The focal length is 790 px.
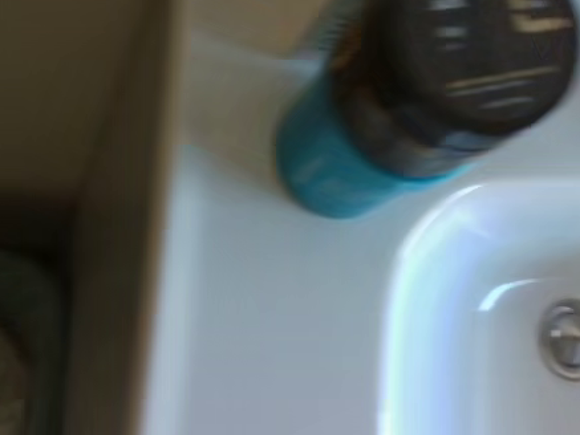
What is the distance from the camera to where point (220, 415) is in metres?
0.295

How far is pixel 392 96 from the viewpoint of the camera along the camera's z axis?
0.761ft

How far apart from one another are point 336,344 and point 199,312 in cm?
5.7

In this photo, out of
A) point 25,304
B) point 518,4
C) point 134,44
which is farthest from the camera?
point 25,304

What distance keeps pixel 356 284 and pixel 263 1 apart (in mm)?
125

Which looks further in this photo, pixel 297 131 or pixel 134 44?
pixel 134 44

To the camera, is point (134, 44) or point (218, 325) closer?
point (218, 325)

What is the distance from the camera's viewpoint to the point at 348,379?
1.039ft

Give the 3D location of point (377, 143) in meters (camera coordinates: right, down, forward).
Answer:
(0.028, -0.023, 0.252)

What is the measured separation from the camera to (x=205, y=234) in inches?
12.10

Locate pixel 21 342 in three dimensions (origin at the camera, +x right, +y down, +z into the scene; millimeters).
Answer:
(-287, 135, 858)

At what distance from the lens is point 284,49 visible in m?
0.329

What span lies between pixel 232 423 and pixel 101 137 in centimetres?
36.0

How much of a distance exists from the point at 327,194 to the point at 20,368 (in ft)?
2.163

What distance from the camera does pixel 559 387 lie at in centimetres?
50.2

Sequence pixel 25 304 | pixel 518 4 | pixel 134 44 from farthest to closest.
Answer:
1. pixel 25 304
2. pixel 134 44
3. pixel 518 4

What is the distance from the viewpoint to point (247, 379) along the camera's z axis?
301mm

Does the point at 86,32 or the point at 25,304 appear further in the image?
the point at 25,304

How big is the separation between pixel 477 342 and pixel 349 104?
0.262 m

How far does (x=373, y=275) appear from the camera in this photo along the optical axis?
33.1cm

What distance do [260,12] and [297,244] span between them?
0.334 feet

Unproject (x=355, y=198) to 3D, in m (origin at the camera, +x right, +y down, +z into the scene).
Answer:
(0.024, -0.007, 0.296)

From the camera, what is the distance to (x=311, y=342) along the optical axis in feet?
1.030
